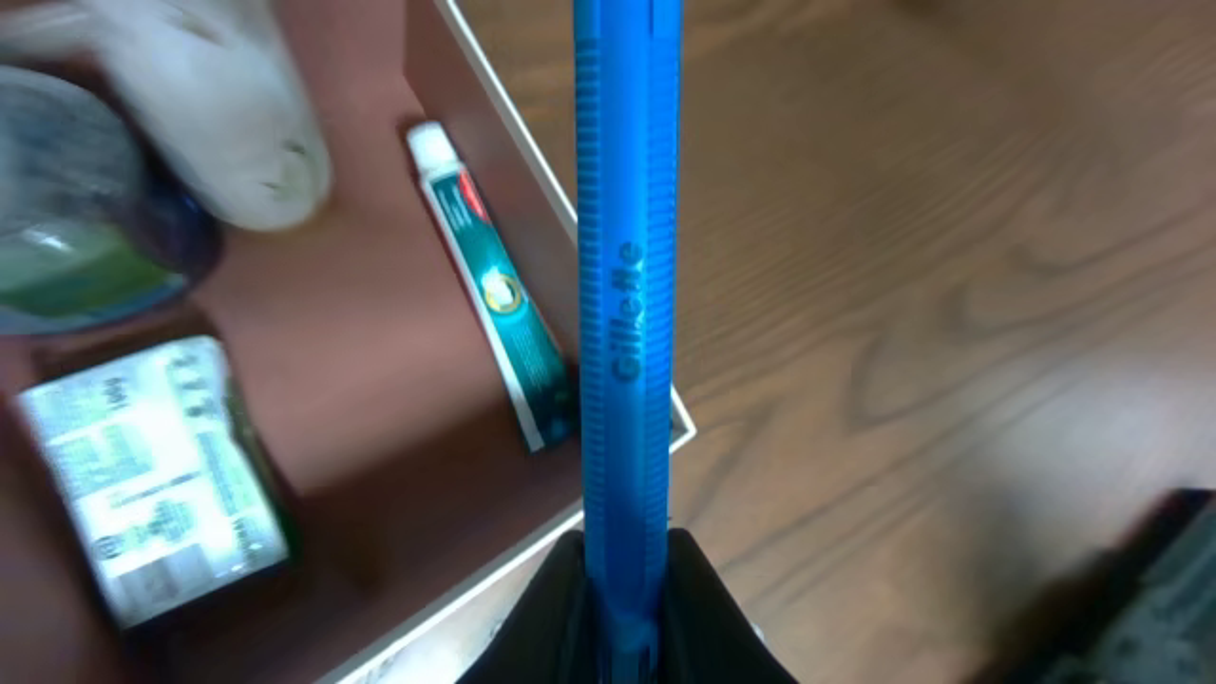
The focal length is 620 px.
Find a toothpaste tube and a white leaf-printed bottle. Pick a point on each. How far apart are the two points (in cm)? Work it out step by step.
Toothpaste tube: pixel (529, 361), depth ≈ 26.8 cm
White leaf-printed bottle: pixel (192, 54), depth ≈ 13.1 cm
Gap in the image plane ≈ 8.9 cm
Depth gap = 26.8 - 13.1 = 13.7 cm
Total distance = √(gap in the image plane² + depth gap²) = √(8.9² + 13.7²) = 16.3 cm
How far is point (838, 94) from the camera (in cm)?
35.9
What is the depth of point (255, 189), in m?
0.187
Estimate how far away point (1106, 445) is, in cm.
39.5
